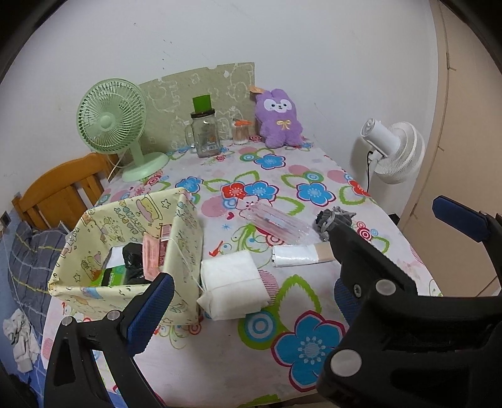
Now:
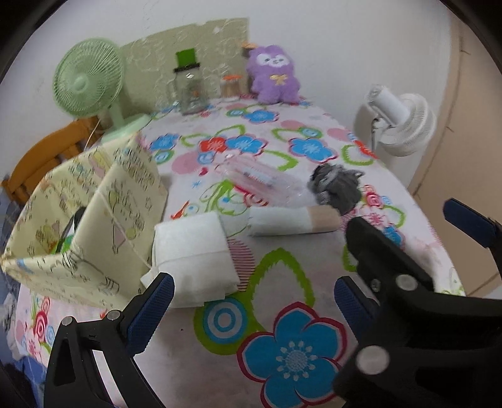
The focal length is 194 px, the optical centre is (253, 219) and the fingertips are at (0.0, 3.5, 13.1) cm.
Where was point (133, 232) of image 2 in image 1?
[191, 266]
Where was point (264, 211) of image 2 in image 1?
[283, 249]
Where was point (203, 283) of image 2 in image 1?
[243, 301]
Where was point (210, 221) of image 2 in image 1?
[245, 257]
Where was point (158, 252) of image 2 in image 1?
[209, 281]
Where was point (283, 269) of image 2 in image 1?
[298, 289]
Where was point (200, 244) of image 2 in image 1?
[240, 274]
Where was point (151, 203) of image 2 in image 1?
[197, 244]
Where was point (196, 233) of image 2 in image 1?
[236, 267]
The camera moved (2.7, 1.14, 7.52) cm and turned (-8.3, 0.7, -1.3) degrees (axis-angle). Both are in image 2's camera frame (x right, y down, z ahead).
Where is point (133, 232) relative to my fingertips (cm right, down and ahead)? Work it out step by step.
Match in image 1: (191, 266)
Lens distortion: too large to triangulate
Estimated depth ≈ 14.3 cm
Right of the camera ≈ -10.3 cm
Down from the camera ≈ 1.1 cm
From the fingertips = (right, down, depth) - fingertips = (-10.3, 1.1, 14.3) - (0.0, 3.5, 13.1) = (-10.3, -2.4, 1.2) cm
Between the fingers? no
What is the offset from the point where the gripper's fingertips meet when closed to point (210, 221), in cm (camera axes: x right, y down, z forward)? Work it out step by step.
Match in image 1: (245, 257)
Lens distortion: small
Without the rotation = (245, 257) rotated by (8.3, -0.7, 1.3) degrees = (242, 228)
Disparity in x = 242 - 210 = 32 px
Pixels from centre = 242 - 253 = -11 px
Depth = (focal length × move right - pixels from centre × move ahead) / disparity = (194 × 2.7 - (-11) × 7.52) / 32 = (523.8 - (-82.72)) / 32 = 606.52 / 32 = 19.0 cm
Right of the camera = (x - centre x) × depth / focal length = (210 - 253) × 19.0 / 194 = -4.2 cm
Down from the camera = (y - centre y) × depth / focal length = (221 - 219) × 19.0 / 194 = 0.2 cm
From the fingertips = (right, down, depth) - fingertips = (-4.2, 0.2, 19.0) - (0.0, 3.5, 13.1) = (-4.2, -3.3, 5.9) cm
Between the fingers? no
